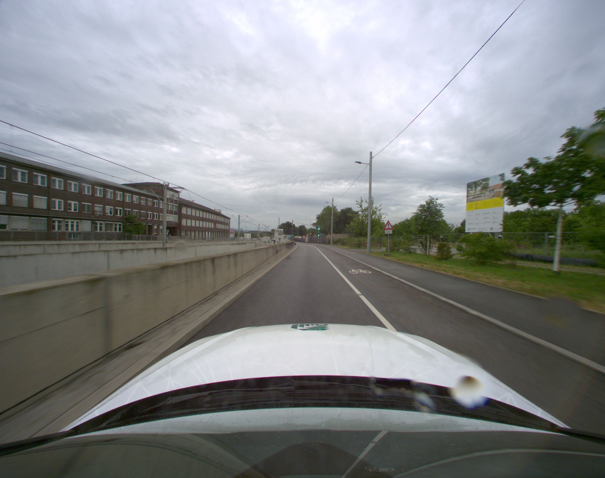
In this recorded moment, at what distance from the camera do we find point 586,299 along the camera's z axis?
5247 millimetres

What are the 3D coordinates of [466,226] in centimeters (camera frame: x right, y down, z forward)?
(1650, -108, 2339)

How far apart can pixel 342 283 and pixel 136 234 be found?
70.1 meters

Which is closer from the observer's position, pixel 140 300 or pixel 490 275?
pixel 140 300

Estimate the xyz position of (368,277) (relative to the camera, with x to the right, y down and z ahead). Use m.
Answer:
(2.39, 1.52, 8.72)

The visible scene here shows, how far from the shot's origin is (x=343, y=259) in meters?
16.1

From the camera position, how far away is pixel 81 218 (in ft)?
149

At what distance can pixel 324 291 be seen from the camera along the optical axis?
21.4 feet

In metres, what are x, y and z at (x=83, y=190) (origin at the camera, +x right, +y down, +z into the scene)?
(-45.77, -9.65, 46.51)

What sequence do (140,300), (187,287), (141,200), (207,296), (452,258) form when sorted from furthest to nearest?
(141,200) > (452,258) > (207,296) > (187,287) > (140,300)

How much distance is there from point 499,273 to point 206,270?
10.7 m

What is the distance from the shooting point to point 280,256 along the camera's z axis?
58.7 feet

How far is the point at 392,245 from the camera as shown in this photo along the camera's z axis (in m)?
24.9

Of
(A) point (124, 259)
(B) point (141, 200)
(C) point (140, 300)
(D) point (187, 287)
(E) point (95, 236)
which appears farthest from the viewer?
(B) point (141, 200)

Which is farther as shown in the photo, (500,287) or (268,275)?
(268,275)

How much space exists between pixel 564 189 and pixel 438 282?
6.30 meters

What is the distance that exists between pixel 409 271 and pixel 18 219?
56.7 m

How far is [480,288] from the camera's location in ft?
21.4

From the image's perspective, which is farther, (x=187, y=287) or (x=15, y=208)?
(x=15, y=208)

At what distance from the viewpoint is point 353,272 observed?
32.9ft

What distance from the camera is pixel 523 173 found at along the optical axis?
30.9ft

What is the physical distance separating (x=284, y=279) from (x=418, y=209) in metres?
12.9

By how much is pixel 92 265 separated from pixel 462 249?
68.5 ft
